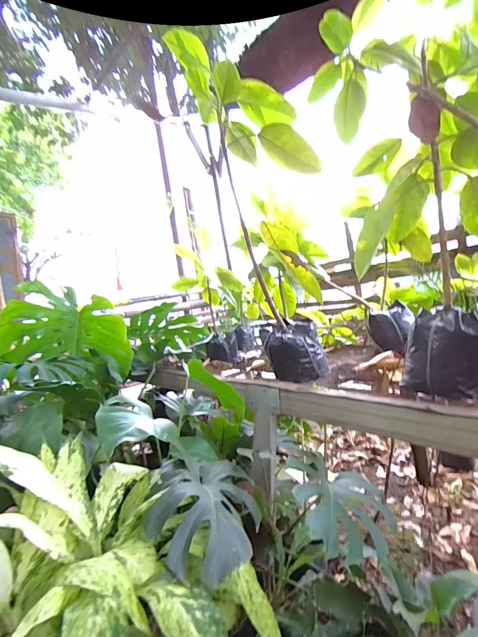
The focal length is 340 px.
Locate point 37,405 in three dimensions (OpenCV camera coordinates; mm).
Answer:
(-527, 229, 888)

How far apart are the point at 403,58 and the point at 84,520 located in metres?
1.27

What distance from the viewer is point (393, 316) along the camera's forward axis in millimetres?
1338

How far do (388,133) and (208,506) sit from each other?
4.840 ft

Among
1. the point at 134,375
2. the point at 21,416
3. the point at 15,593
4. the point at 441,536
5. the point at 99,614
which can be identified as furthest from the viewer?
the point at 134,375

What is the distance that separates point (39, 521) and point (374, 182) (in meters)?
1.53

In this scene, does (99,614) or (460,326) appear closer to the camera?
(99,614)

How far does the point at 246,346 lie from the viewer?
2.09m

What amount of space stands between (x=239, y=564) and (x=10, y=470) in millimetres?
464

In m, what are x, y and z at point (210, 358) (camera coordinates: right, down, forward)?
(-0.133, 0.186, 1.574)

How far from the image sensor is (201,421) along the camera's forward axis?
1367mm

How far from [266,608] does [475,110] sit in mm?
1090

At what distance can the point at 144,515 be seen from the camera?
27.51 inches

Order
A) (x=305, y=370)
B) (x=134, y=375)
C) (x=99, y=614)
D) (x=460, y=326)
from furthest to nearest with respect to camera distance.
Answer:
(x=134, y=375)
(x=305, y=370)
(x=460, y=326)
(x=99, y=614)

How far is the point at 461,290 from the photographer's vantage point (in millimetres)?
1646

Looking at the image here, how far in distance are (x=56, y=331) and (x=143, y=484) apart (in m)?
1.01

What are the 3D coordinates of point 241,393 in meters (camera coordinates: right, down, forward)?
(0.008, 0.250, 1.137)

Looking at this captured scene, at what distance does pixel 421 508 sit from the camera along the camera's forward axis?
1455mm

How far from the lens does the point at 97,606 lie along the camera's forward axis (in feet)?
1.67

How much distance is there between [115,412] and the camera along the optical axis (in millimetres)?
799

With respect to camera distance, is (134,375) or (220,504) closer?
(220,504)

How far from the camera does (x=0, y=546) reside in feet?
2.03

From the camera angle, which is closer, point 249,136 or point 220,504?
point 220,504
